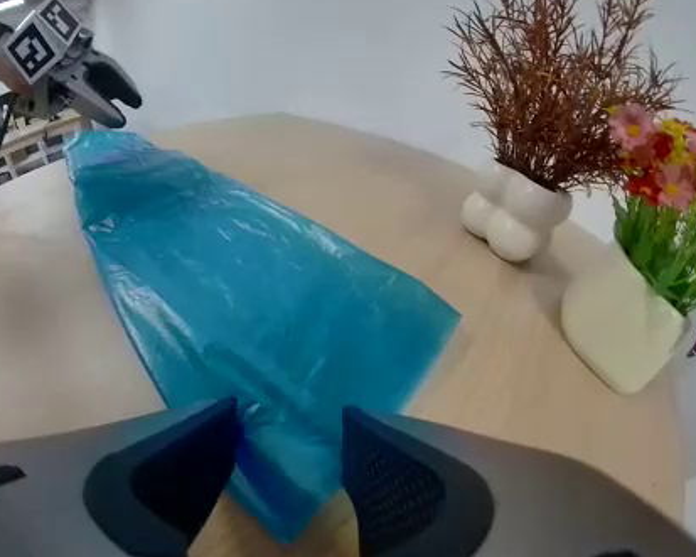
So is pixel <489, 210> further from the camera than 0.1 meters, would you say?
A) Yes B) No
A
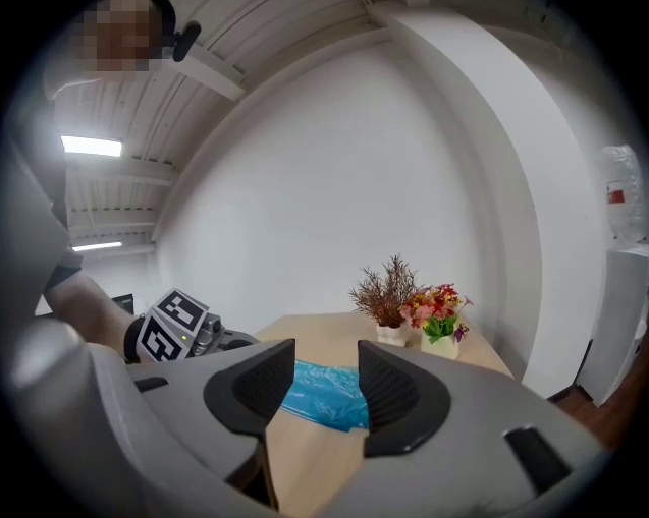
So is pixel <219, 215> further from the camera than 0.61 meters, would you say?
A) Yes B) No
A
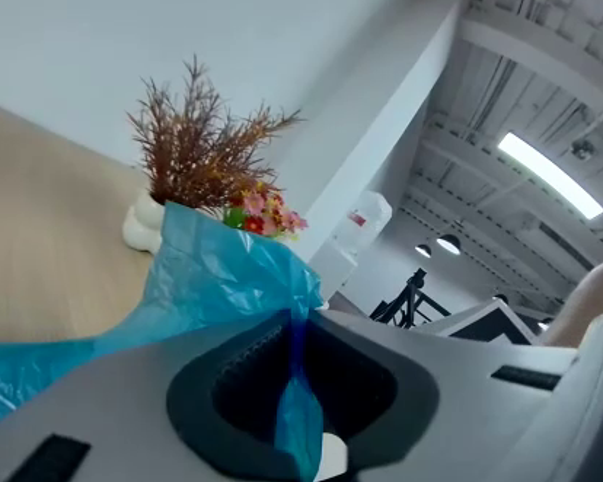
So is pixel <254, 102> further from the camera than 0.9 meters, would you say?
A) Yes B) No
B
